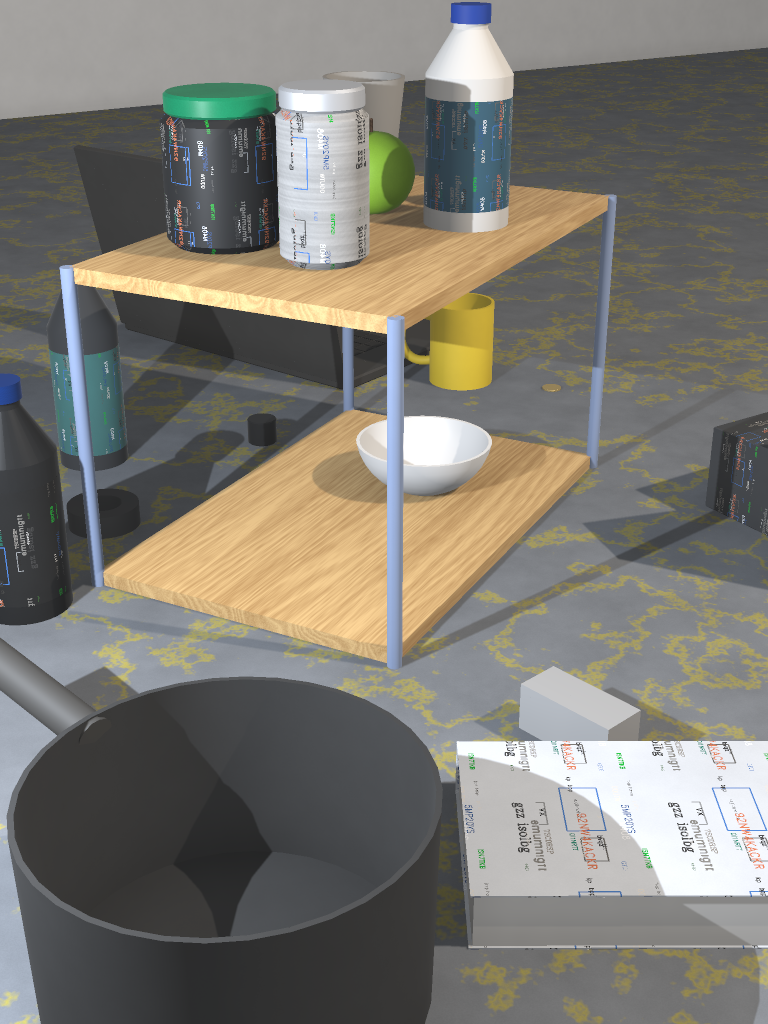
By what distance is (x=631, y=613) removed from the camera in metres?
1.02

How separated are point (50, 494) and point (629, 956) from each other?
52.1cm

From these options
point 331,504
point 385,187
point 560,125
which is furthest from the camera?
point 560,125

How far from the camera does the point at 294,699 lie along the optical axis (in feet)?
2.38

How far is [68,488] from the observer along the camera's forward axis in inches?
48.43

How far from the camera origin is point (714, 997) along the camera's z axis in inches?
26.51

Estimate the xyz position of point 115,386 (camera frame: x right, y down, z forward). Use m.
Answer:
(-0.245, -0.115, 1.249)

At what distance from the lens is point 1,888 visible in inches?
29.35

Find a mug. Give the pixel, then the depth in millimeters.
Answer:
(460, 344), 1442 millimeters

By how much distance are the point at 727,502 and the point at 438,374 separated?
403 millimetres

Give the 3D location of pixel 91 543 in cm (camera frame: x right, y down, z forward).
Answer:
(-22.3, 2.4, 104.4)

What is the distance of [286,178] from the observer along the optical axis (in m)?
0.93

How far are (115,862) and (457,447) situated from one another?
1.963ft

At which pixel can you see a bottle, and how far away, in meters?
(468, 127), 1.017 meters

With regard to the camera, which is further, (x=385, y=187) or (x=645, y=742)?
(x=385, y=187)

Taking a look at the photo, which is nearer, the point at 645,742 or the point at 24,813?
the point at 24,813

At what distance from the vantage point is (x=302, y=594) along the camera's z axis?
1025 millimetres

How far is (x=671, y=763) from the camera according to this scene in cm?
79.1

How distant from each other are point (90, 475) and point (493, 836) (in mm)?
449
